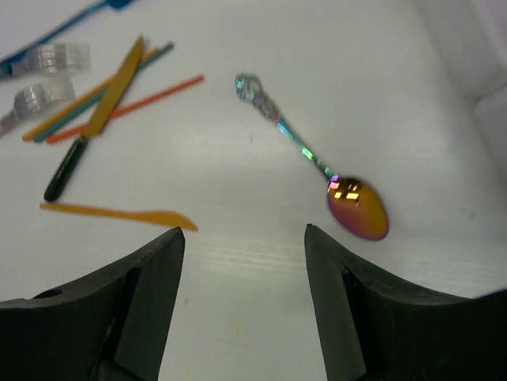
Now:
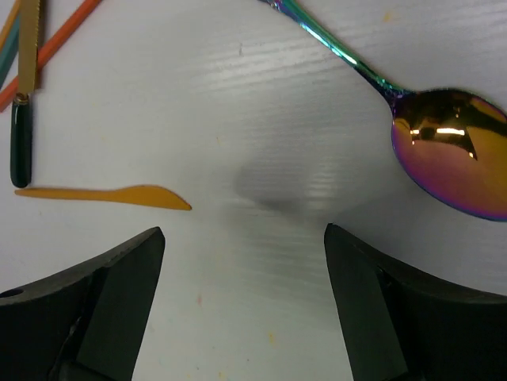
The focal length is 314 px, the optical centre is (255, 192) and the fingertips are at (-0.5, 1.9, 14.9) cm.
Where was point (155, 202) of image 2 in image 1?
[170, 223]
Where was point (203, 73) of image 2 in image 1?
[225, 146]
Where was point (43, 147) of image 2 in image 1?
[83, 174]
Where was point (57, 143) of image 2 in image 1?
[98, 173]
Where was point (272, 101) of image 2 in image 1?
[264, 170]
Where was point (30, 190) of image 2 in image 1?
[57, 206]
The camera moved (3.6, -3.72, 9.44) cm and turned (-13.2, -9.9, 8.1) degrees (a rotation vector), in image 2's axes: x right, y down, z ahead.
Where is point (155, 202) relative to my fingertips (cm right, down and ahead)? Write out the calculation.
Same point in image 1: (170, 223)
Lens distortion: small
With the camera's turn undone = (170, 223) rotated by (13.2, 9.9, -8.1) degrees = (226, 158)
Shift in x = 226 - 155 = 71 px
Pixels from centre = 226 - 255 = -29 px
Depth = (focal length * move right - pixels from centre * move ahead) / shift = (314 * 3.6 - (-29) * 9.44) / 71 = (1130.4 - (-273.76)) / 71 = 1404.16 / 71 = 19.8 cm
Right of the camera = (x - centre x) * depth / focal length = (155 - 255) * 19.8 / 314 = -6.3 cm
Down from the camera = (y - centre y) * depth / focal length = (202 - 192) * 19.8 / 314 = 0.6 cm
Offset = (right, down, depth) - fingertips = (-6.3, 0.6, 19.8) - (-0.5, 1.9, 14.9) = (-5.8, -1.3, 4.9) cm
If I closed now, would that point be between the fingertips? no
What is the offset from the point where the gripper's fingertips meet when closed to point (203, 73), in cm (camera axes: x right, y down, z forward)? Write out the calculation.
Same point in image 1: (225, 146)
Lens distortion: small
With the camera's turn undone = (225, 146) rotated by (13.2, 9.9, -8.1) degrees = (267, 70)
Shift in x = 267 - 203 = 64 px
Pixels from centre = 267 - 255 = 12 px
Depth = (focal length * move right - pixels from centre * move ahead) / shift = (314 * 3.6 - 12 * 9.44) / 64 = (1130.4 - 113.28) / 64 = 1017.12 / 64 = 15.9 cm
Right of the camera = (x - centre x) * depth / focal length = (203 - 255) * 15.9 / 314 = -2.6 cm
Down from the camera = (y - centre y) * depth / focal length = (73 - 192) * 15.9 / 314 = -6.0 cm
Offset = (right, down, depth) - fingertips = (-2.6, -6.0, 15.9) - (-0.5, 1.9, 14.9) = (-2.1, -7.9, 1.0) cm
If I closed now, would that point be between the fingertips? no
